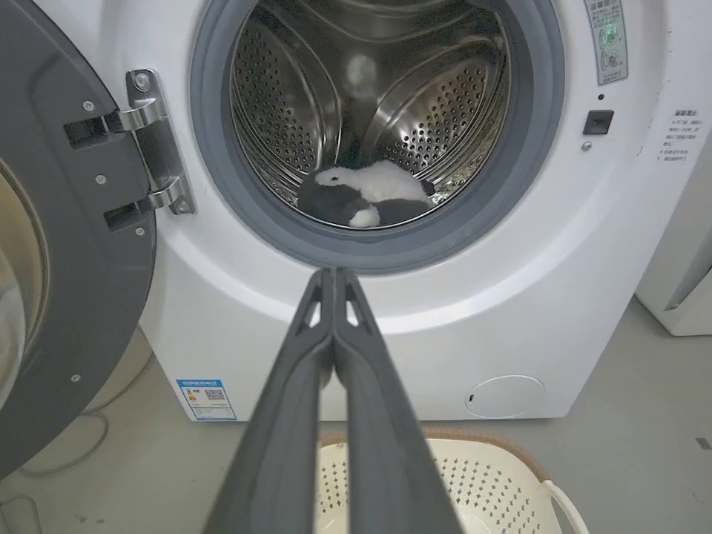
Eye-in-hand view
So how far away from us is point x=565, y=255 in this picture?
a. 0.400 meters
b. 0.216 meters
a
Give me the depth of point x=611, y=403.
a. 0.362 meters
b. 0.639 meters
b
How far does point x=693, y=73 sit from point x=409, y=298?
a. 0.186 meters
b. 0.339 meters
b
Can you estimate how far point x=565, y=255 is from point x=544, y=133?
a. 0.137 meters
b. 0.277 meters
a
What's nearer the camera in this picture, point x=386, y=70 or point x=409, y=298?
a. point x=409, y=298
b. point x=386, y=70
a
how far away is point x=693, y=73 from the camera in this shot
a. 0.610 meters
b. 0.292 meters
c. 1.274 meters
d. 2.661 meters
b
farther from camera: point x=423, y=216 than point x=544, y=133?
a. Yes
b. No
a
